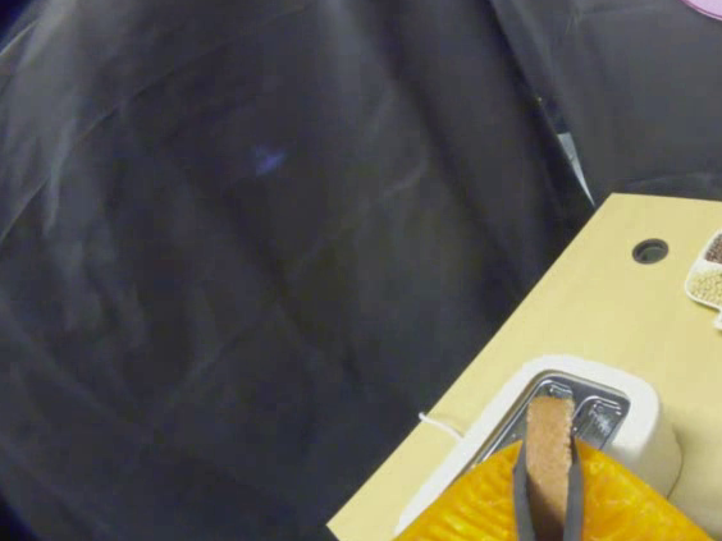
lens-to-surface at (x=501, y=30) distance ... 62 cm
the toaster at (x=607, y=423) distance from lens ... 20 cm
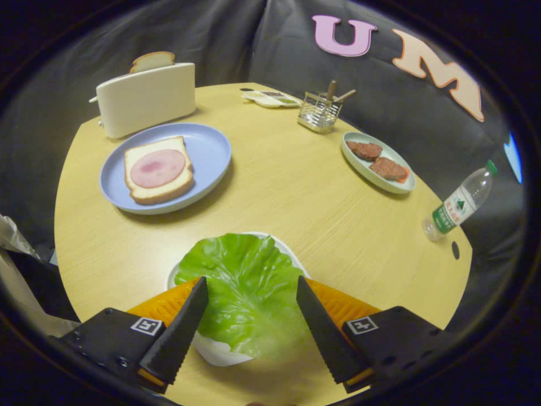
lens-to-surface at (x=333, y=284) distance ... 20 cm
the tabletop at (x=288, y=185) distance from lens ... 30 cm
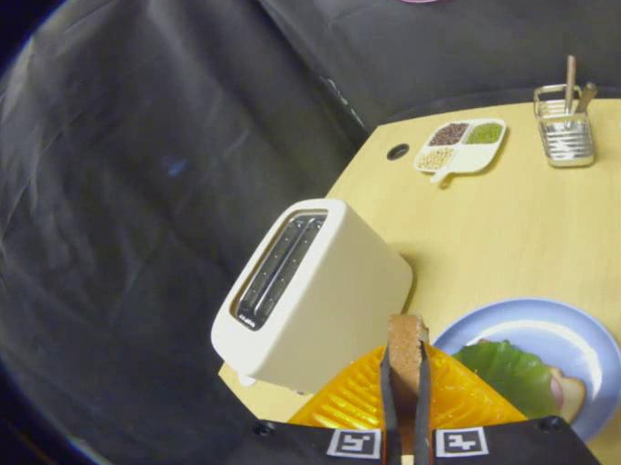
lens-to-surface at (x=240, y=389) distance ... 47 cm
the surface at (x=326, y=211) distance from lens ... 30 cm
